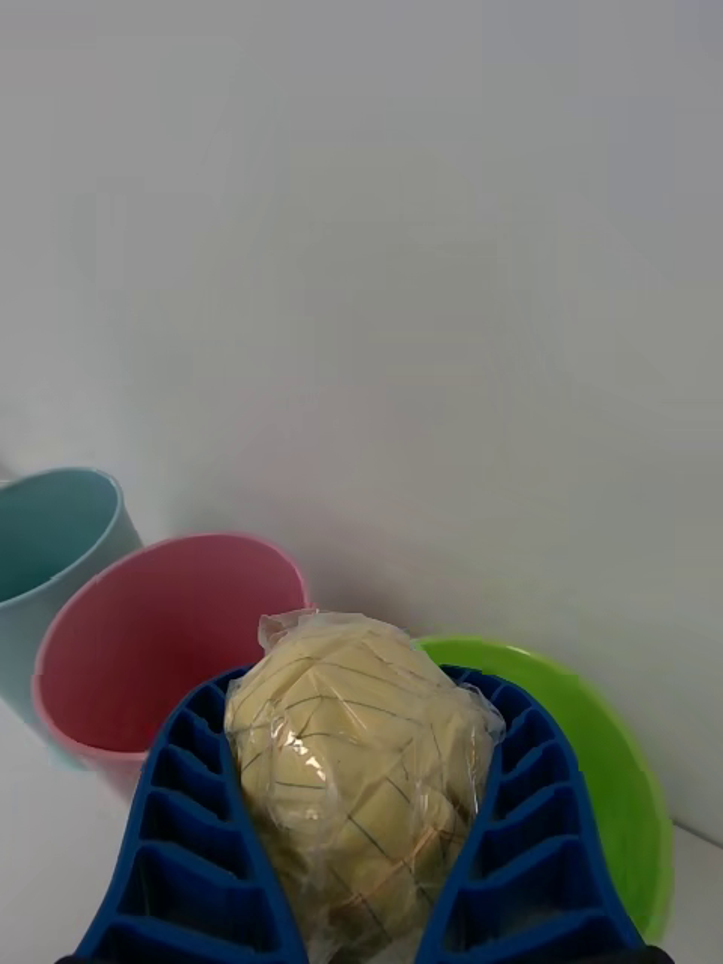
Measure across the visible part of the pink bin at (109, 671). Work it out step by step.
Real size ≈ 16.3 cm
Edges: (57, 742), (251, 537)
Size in the image = √((251 - 57)² + (742 - 537)²) = 282 px
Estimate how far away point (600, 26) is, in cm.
22.9
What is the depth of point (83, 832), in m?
0.480
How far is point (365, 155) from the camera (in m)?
0.312
